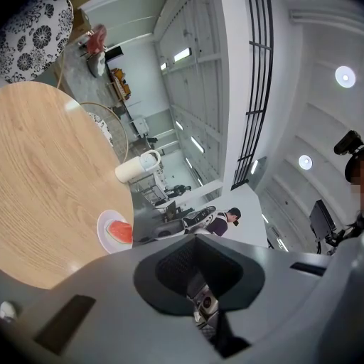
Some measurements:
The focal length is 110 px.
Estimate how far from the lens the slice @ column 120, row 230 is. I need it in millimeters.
It's 277 millimeters away.
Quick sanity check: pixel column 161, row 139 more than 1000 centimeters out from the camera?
nope
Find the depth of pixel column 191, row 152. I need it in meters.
Roughly 5.143 meters.
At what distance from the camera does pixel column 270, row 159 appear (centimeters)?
Somewhere near 325.9 centimeters.
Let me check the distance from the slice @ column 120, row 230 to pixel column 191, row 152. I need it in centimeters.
roughly 515.4 centimeters
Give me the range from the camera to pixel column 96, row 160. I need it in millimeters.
Estimated at 347 millimeters.
